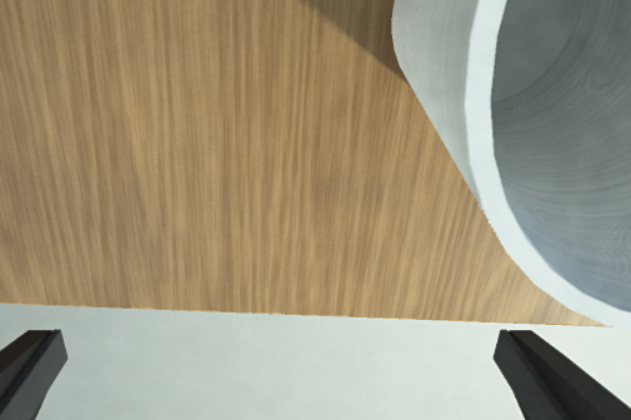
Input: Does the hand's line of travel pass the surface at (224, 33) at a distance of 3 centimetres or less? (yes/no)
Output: No
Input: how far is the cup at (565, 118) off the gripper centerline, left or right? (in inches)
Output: right: 3
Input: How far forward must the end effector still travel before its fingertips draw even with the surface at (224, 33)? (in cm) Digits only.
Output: 9
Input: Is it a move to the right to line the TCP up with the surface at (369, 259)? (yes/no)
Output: Yes
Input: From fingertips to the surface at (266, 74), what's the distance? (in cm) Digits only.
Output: 10
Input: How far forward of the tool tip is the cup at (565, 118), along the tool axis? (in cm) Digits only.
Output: 5
